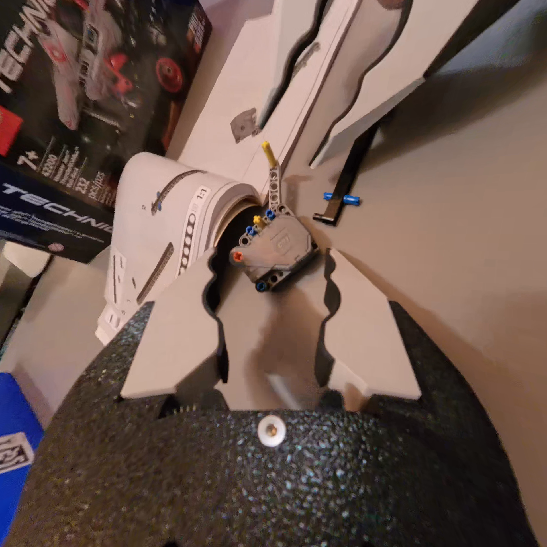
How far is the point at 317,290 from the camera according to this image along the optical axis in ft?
0.492

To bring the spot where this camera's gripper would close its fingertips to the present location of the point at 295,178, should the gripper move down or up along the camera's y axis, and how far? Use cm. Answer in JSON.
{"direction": "up", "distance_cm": 5.9}

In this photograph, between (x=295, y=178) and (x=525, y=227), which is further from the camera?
(x=295, y=178)

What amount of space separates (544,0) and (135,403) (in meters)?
0.282

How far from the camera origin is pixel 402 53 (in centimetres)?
10.1

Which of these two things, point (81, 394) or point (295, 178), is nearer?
point (81, 394)

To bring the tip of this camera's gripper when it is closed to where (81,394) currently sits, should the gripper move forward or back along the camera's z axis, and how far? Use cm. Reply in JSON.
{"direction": "back", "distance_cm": 9.2}

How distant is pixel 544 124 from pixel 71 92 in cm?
31.5

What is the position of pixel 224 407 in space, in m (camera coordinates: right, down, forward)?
(-0.013, 0.034, 0.058)

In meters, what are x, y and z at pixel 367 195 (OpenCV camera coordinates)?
(0.062, -0.051, 0.151)

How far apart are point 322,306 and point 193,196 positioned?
114 mm

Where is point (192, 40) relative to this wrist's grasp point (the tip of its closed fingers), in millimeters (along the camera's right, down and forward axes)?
(-92, -249, 107)

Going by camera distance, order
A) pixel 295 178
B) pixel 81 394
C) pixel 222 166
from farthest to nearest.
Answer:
pixel 222 166 > pixel 295 178 > pixel 81 394

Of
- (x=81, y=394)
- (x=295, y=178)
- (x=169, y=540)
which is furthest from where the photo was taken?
(x=295, y=178)

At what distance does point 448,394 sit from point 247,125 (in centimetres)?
23.7

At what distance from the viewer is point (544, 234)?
0.110 m

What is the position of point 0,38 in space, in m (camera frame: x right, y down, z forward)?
(-0.176, -0.152, 0.148)

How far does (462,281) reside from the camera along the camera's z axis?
0.119 metres

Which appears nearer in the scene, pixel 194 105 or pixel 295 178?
pixel 295 178

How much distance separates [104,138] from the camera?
0.207 meters

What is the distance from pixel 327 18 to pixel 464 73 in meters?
0.135

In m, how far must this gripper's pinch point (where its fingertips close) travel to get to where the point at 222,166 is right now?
0.113

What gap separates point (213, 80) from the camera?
254 mm

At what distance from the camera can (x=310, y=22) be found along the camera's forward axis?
0.102 metres

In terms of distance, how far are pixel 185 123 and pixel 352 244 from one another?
238 mm

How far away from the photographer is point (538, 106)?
0.403 ft

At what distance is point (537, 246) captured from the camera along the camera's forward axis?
11.0 centimetres
